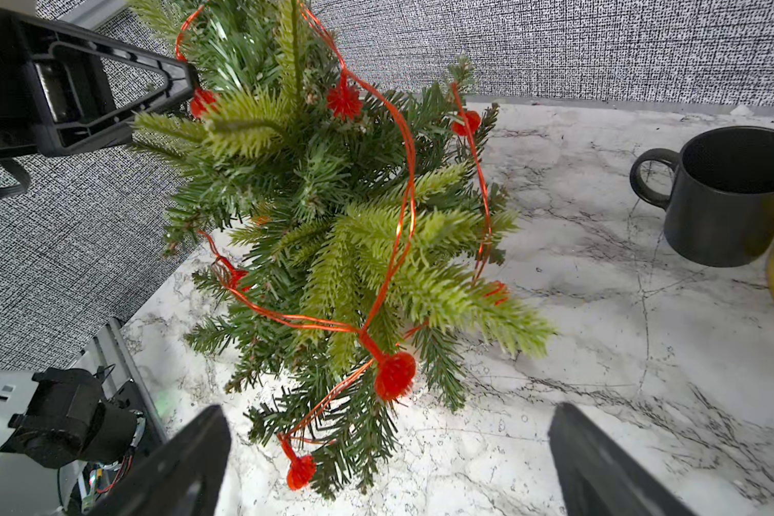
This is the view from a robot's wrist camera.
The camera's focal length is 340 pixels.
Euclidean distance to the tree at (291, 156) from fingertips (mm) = 136
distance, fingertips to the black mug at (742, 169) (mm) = 416
